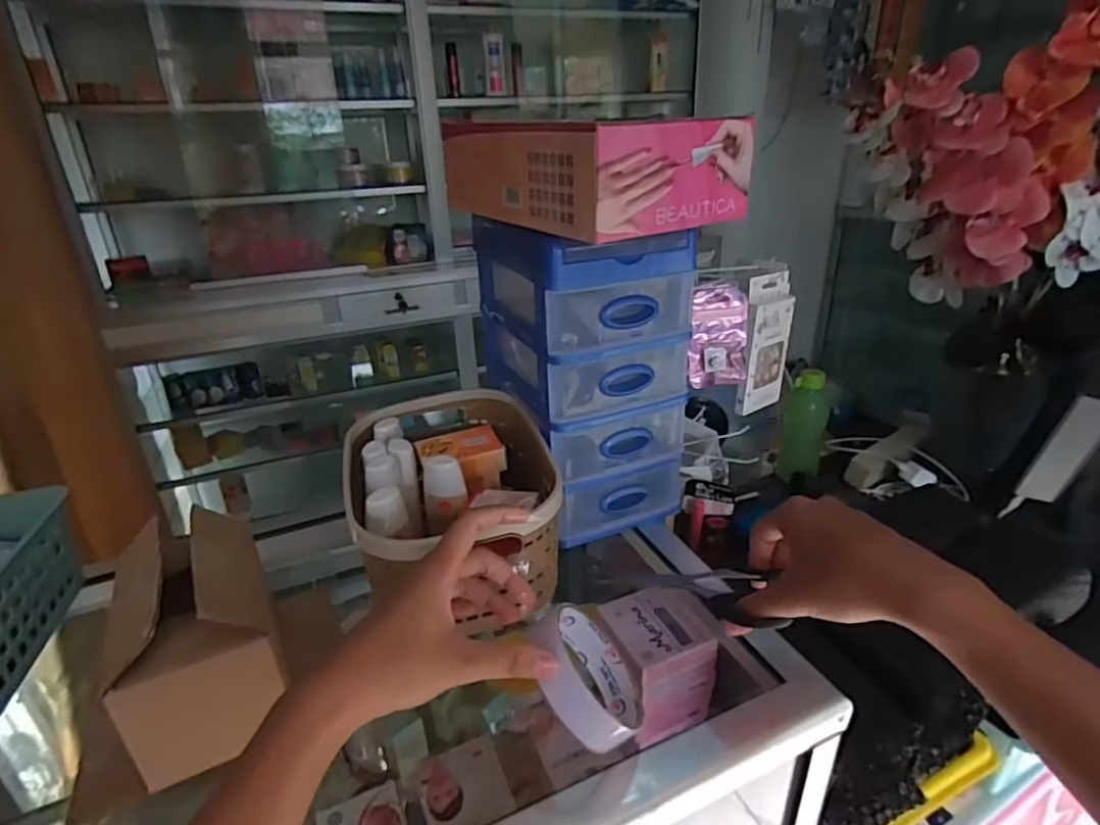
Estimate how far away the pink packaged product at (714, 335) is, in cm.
58.9
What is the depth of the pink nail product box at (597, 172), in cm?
44.5
